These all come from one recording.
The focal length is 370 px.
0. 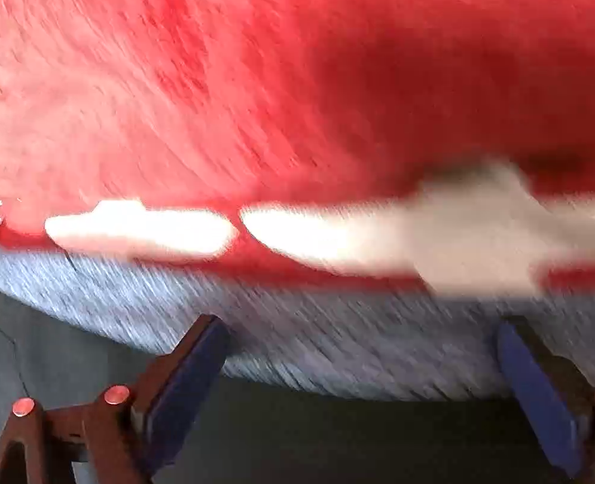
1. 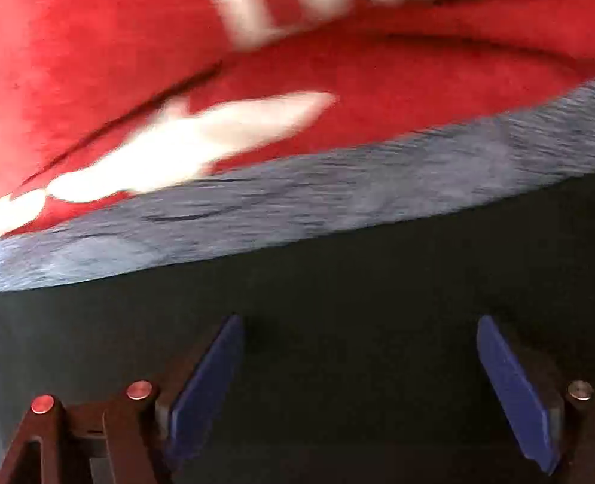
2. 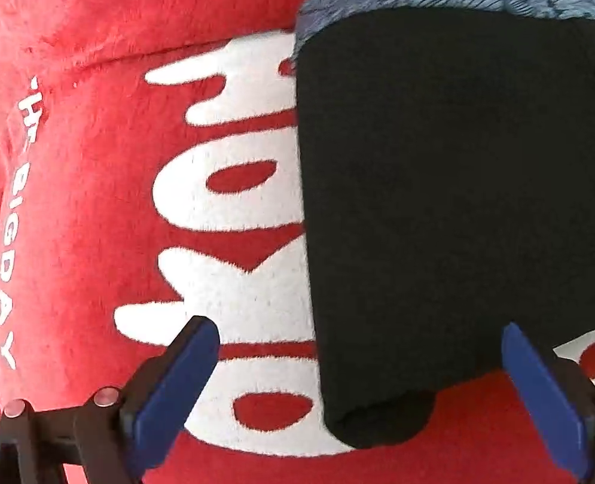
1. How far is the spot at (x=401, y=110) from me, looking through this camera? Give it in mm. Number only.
140
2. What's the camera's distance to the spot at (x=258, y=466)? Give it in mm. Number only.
192
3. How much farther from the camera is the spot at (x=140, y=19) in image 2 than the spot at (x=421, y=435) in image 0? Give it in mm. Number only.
133
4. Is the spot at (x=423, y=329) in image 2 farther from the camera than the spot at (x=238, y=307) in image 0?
Nope
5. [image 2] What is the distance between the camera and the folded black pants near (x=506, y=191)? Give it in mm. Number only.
128
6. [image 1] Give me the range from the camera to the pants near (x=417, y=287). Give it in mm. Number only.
128
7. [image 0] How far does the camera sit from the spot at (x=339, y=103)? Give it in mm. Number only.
110
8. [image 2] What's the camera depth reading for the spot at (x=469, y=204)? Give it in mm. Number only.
129
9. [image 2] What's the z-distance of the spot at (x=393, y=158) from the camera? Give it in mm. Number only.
138
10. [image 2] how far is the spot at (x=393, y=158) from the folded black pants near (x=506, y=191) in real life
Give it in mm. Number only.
48
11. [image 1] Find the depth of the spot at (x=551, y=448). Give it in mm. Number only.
57
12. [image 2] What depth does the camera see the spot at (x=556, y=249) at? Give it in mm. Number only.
120
